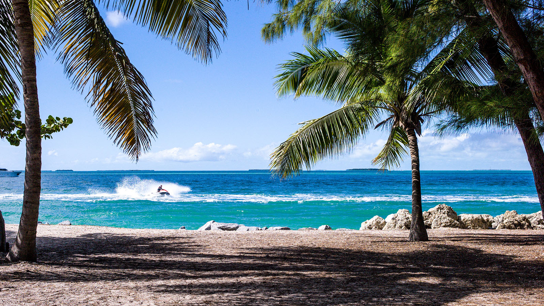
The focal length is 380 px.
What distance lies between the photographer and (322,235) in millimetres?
9962

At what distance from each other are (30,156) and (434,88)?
6.15 m

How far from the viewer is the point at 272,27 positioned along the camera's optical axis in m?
7.77

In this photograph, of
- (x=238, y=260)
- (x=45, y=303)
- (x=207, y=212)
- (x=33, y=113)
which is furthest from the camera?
(x=207, y=212)

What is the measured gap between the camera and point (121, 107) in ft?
20.9

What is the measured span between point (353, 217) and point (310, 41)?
15018mm

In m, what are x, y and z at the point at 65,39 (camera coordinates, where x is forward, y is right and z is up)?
(6.00, -3.34, 1.83)

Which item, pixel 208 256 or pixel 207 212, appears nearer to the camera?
pixel 208 256

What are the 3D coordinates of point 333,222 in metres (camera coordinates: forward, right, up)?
(19.66, 3.13, -3.54)

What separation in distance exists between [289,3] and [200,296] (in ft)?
17.4

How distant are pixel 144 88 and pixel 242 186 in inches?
1866

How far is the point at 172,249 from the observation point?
7367 millimetres

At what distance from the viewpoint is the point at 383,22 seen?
7.30 metres

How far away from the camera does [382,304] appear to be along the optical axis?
3771mm

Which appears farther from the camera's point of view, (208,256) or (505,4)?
(208,256)

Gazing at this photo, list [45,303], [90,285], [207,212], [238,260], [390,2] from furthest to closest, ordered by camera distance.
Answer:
[207,212] → [390,2] → [238,260] → [90,285] → [45,303]

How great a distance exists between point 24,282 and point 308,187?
4653 centimetres

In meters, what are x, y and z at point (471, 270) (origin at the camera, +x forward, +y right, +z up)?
(5.54, 2.83, -1.66)

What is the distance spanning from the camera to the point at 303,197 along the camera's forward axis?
113 feet

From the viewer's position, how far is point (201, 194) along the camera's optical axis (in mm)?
40336

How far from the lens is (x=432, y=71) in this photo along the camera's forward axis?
6.75 metres

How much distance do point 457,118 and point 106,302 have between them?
5111mm

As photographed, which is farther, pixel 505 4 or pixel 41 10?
pixel 41 10
